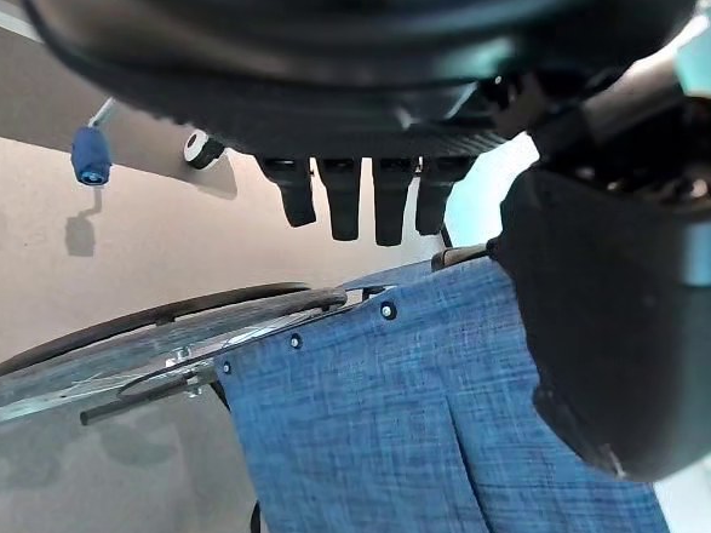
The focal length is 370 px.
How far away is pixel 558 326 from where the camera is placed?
63 millimetres

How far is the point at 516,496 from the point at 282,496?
194 millimetres

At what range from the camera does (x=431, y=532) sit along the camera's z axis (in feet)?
0.689

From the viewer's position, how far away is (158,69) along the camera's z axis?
0.055m

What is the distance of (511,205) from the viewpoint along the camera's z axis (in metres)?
0.067

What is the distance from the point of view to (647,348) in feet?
0.160

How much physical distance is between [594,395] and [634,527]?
0.498 ft

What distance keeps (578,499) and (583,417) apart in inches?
5.43

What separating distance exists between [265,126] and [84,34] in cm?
2.6

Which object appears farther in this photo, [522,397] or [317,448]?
[317,448]

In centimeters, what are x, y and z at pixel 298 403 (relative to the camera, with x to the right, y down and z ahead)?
(-4.3, 10.4, 27.6)

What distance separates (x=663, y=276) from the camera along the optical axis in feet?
0.142

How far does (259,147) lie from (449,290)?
151 millimetres

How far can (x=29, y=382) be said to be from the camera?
211mm

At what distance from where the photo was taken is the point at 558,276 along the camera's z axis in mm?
59

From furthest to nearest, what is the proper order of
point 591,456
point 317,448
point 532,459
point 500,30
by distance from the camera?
point 317,448 → point 532,459 → point 591,456 → point 500,30

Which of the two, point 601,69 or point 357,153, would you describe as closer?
point 601,69

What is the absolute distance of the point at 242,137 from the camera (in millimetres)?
71

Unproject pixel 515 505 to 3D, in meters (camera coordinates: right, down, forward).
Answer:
(0.083, 0.125, 0.180)

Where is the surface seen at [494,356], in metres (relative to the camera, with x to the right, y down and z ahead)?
(0.074, 0.048, 0.187)

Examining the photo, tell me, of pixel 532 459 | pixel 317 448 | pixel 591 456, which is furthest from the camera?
pixel 317 448

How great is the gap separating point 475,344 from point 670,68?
0.534ft

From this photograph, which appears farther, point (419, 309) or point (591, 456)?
point (419, 309)
